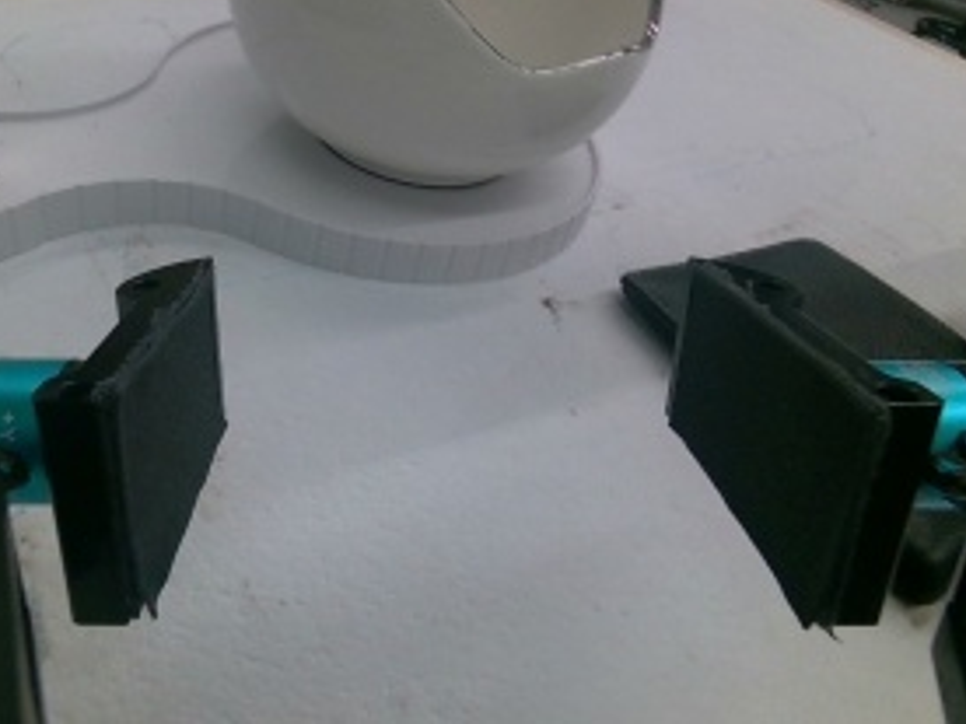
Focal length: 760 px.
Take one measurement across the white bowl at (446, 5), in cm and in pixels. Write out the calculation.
Physical span ≈ 12.5 cm
Edge pixels: (239, 34), (656, 34)
Span in pixels = 656 - 239 = 417 px
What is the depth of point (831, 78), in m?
0.46
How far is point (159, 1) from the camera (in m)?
0.35
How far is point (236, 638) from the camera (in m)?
0.14
